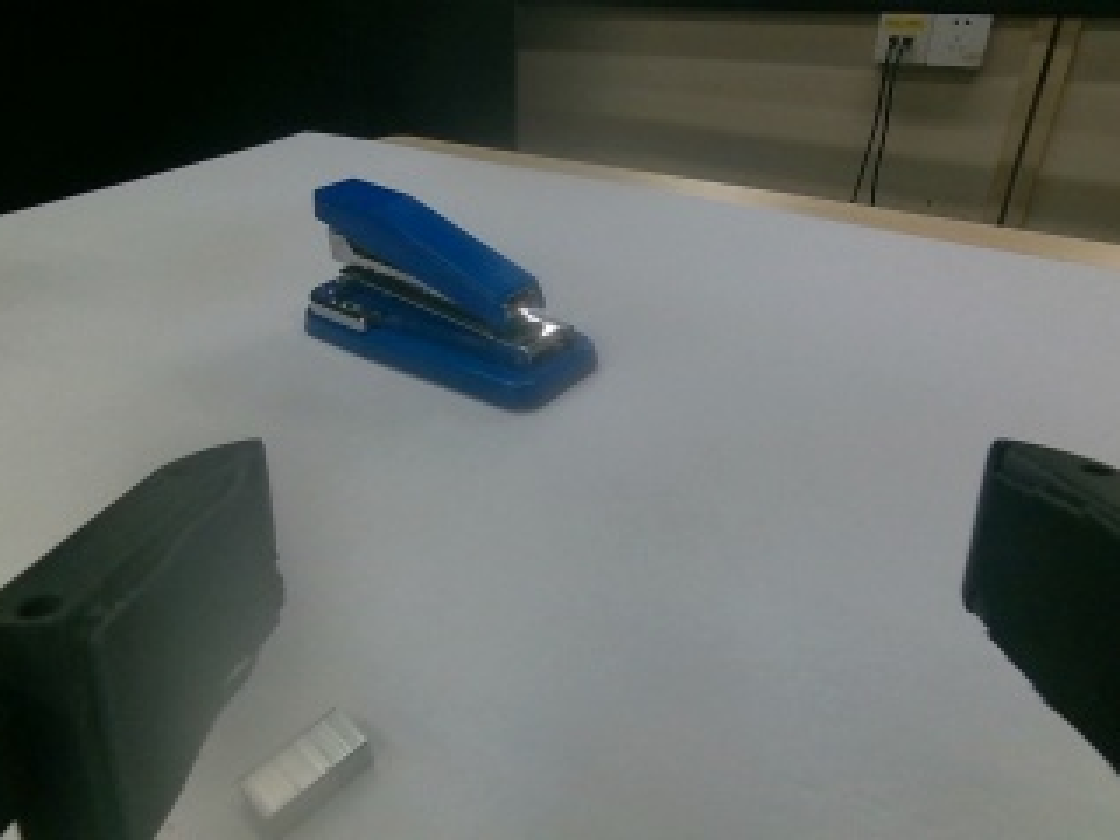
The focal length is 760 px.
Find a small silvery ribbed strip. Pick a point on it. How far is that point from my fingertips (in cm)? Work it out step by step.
Where the fingertips would meet: at (608, 463), depth ≈ 11.2 cm
Small silvery ribbed strip: at (288, 785), depth ≈ 15.1 cm
Forward = object depth − fingertip depth = 15.1 − 11.2 = 3.9 cm
Right of the fingertips ≈ -6.1 cm
Down from the fingertips ≈ 6.7 cm
Total distance = √(forward² + right² + down²) = √(3.9² + (-6.1)² + 6.7²) = 9.9 cm
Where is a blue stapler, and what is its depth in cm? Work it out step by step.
Position in the image: (428, 306)
Edge pixels: (420, 377), (471, 235)
Apparent span = √((471 − 420)² + (377 − 235)²) = 151 px
Real span ≈ 5.9 cm
Distance from the camera = focal length × real span ÷ apparent span = 760 × 5.9 ÷ 151 = 29.7 cm
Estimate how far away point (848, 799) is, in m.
0.151
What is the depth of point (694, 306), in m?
0.347
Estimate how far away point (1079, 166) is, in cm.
124.7
